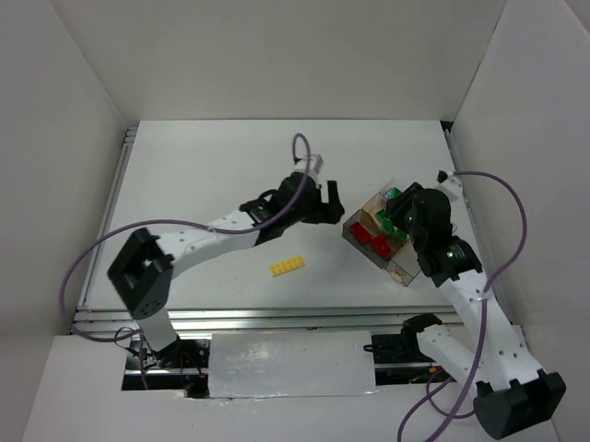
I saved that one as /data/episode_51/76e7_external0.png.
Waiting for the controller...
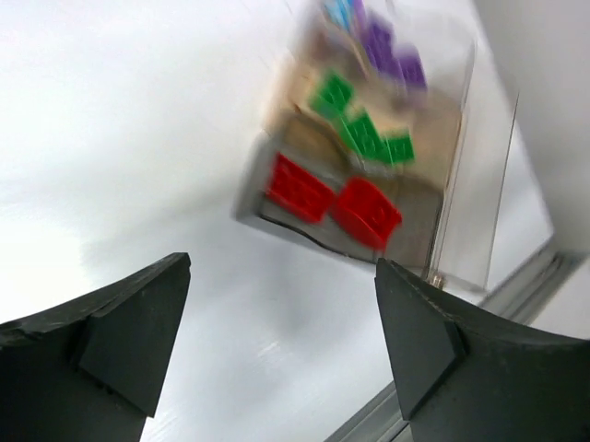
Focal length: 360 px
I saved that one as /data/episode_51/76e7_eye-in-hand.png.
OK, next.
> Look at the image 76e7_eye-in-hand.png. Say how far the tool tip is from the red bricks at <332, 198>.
17.5 centimeters
